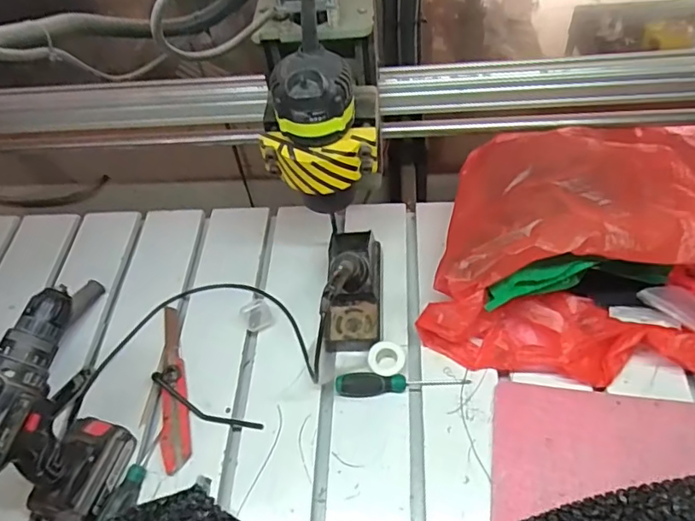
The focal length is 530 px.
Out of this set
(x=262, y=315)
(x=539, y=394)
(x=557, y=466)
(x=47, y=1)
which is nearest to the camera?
(x=557, y=466)

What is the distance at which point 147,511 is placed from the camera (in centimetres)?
50.1

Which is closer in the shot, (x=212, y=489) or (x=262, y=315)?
(x=212, y=489)

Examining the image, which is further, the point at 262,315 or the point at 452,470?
the point at 262,315

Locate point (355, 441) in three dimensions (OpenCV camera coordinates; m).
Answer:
(0.009, 0.202, 0.594)

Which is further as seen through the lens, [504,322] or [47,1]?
[47,1]

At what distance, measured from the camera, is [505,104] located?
2.104 feet

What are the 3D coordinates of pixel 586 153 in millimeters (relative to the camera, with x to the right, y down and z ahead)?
(269, -121, 598)

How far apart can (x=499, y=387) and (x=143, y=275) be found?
50.8cm

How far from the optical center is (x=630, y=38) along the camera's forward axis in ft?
3.05

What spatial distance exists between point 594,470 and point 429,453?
168mm

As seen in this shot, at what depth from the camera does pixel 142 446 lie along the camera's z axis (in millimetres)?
609

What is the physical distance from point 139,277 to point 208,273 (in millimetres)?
102

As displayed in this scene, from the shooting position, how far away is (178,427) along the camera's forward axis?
2.025 ft

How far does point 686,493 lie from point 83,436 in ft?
1.97

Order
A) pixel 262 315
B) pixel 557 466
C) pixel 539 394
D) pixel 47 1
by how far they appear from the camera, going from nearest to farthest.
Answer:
1. pixel 557 466
2. pixel 539 394
3. pixel 262 315
4. pixel 47 1

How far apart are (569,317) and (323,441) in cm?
32.0

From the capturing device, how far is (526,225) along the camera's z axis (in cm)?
54.2

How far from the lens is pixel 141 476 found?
1.917 ft

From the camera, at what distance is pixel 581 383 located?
606 millimetres

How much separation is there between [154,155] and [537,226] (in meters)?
0.70

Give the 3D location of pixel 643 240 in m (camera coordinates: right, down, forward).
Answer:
(0.302, -0.020, 0.541)

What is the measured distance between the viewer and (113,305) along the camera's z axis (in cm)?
73.5
